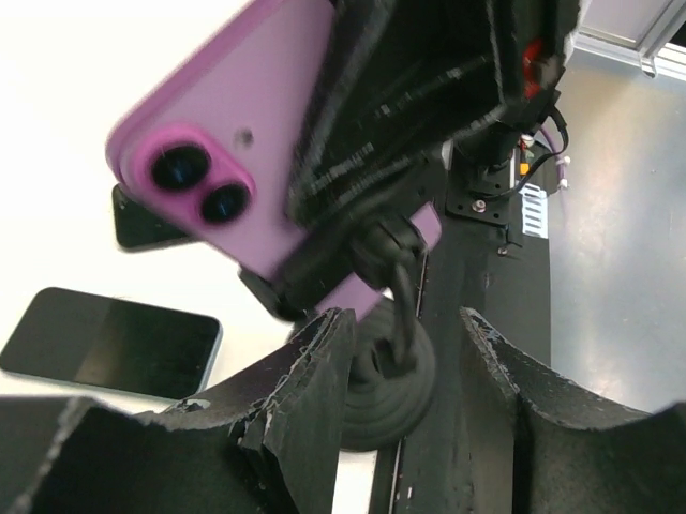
### Please determine whether the black phone near (90, 339) exceeds 7 inches in straight-line distance from the gripper's fingertips.
[A] No
[B] Yes
B

### If the goal is alignment with the purple phone near (202, 144), is the correct sideways move for the gripper right or left?
[A] right
[B] left
B

### Is the black phone near (90, 339) positioned nearer to the camera than the purple phone near (202, 144), or farther away from it? Pick closer or farther.
[A] farther
[B] closer
A

### Assuming the purple phone near (202, 144) stays put, should the black phone near (90, 339) be carried down or up in the picture to reach it?
[A] down
[B] up
B

